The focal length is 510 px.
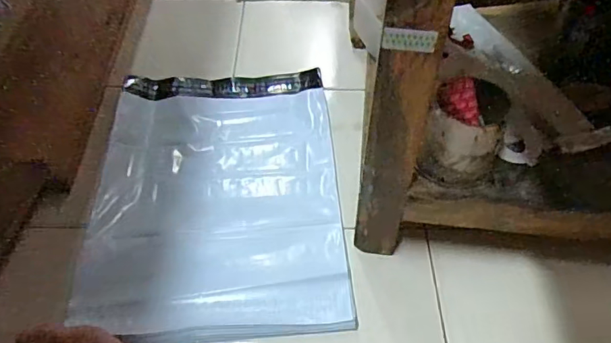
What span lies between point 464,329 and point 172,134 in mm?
529

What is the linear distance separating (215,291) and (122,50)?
0.59 m

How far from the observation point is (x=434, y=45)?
43.5 centimetres

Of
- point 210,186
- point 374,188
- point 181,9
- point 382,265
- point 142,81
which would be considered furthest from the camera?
point 181,9

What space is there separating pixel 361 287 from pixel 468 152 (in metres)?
0.22

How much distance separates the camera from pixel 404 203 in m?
0.59

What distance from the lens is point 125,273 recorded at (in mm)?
664

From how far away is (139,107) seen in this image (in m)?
0.84

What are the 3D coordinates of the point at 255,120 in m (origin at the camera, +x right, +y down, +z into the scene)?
(-0.083, -0.084, 0.842)

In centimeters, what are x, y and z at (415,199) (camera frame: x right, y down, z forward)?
(12.8, 3.3, 58.7)

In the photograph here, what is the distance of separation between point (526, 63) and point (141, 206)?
0.60 m

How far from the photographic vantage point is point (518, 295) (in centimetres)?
63.7

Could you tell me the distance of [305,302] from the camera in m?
0.64

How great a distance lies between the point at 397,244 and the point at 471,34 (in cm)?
35.3

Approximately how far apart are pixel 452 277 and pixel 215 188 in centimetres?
36.4

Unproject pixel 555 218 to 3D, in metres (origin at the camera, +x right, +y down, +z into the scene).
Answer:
(0.288, 0.054, 0.577)

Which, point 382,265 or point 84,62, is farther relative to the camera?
point 84,62

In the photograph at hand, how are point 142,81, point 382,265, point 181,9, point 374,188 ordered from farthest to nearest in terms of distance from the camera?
point 181,9 → point 142,81 → point 382,265 → point 374,188

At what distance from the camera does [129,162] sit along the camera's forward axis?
0.79 m

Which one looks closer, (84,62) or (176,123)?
(176,123)

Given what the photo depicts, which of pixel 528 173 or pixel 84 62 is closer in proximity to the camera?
pixel 528 173

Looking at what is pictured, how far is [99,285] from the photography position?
63.9 cm

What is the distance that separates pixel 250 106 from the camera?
33.73 inches
